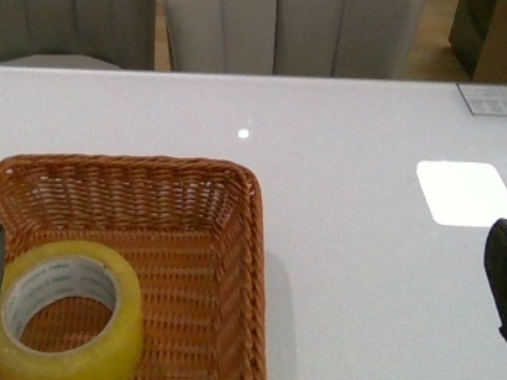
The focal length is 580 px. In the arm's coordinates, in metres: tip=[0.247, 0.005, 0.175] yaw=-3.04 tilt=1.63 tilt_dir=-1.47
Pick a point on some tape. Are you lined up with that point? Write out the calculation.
Tape: at (69, 325)
Spot straight below the gripper: below the picture
Gap right in the picture ≈ -0.118 m
Gap up in the picture ≈ 0.254 m
Picture right, in the arm's axes = (cos(yaw), sin(yaw)) = (cos(-3.04), sin(-3.04)) = (-0.995, -0.101)
Picture up, in the arm's axes = (-sin(yaw), cos(yaw)) = (0.101, -0.995)
Move = gap right · picture right + gap up · picture up = -0.118 · (-0.995, -0.101) + 0.254 · (0.101, -0.995) = (0.143, -0.241) m
Target = tip + move = (0.247, 0.005) + (0.143, -0.241) = (0.390, -0.236) m
Length of the move = √(0.143² + (-0.241)²) = 0.280 m
Lined up (within 0.02 m)? 0.280 ≥ 0.02, so no
